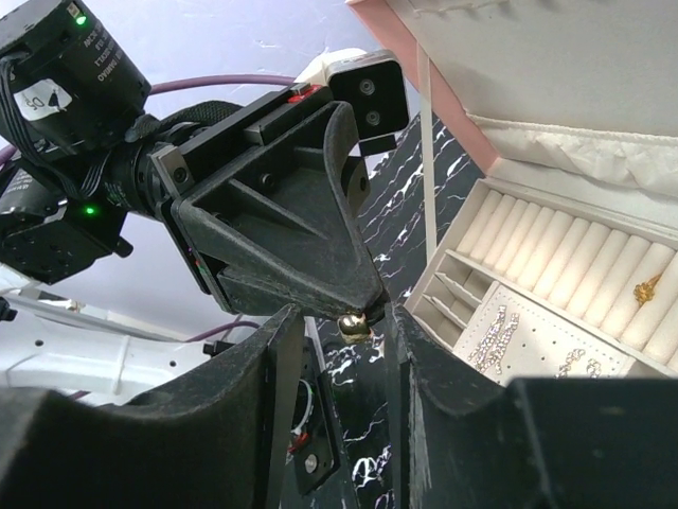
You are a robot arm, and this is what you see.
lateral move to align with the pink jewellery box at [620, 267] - 15.9 centimetres right
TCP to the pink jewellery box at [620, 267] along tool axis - 8.4 centimetres
